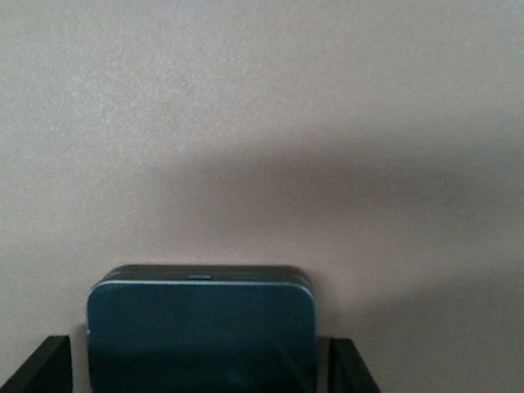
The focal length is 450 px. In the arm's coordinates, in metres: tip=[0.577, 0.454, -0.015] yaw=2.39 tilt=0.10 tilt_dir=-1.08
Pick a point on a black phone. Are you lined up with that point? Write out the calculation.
Black phone: at (200, 353)
Spot straight below the gripper: (204, 349)
Offset right in the picture: about 0.003 m
Offset up in the picture: about 0.011 m
Picture right, in the arm's axes = (cos(yaw), sin(yaw)) = (cos(2.39), sin(2.39)) = (-0.731, 0.683)
Picture up, in the arm's axes = (-sin(yaw), cos(yaw)) = (-0.683, -0.731)
Move = offset right * picture right + offset up * picture up = 0.003 * (-0.731, 0.683) + 0.011 * (-0.683, -0.731) = (-0.010, -0.006) m
New position = tip + move = (0.577, 0.454) + (-0.010, -0.006) = (0.567, 0.448) m
Length of the move = sqrt((-0.010)^2 + (-0.006)^2) = 0.012 m
Lined up (within 0.02 m)? 0.012 < 0.02, so yes
